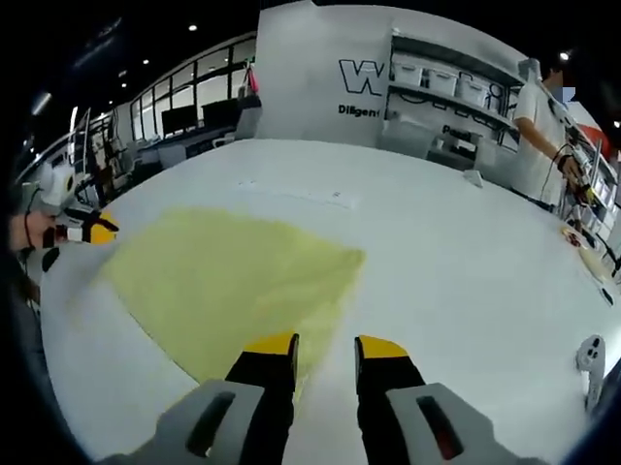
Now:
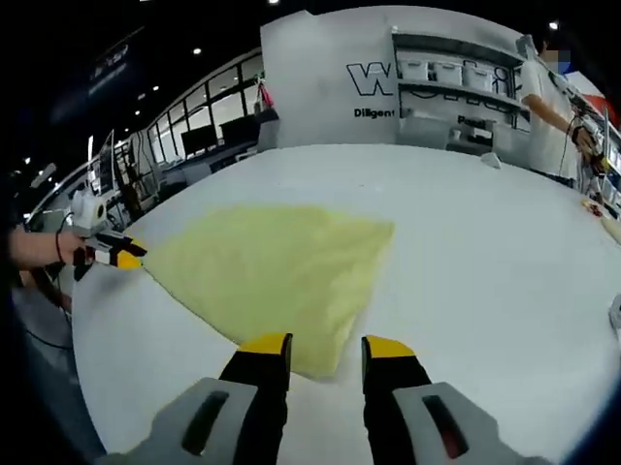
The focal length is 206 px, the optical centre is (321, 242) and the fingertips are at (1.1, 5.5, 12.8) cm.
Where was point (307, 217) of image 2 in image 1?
[272, 233]
